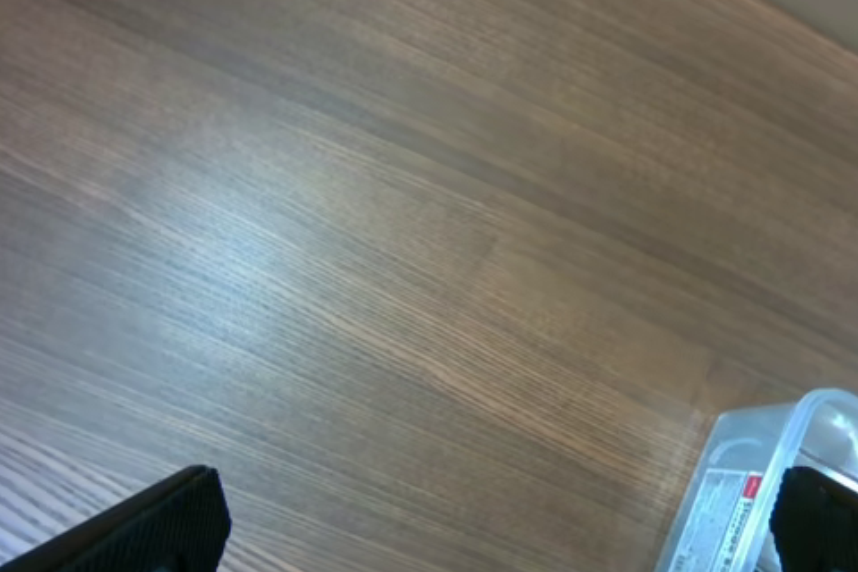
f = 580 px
[INFO] the white label at (719, 521) L/R: right
[INFO] Tool tip up/down in camera frame to the white label at (719, 521): down
[INFO] the white label at (719, 521) camera distance (millimeters): 301
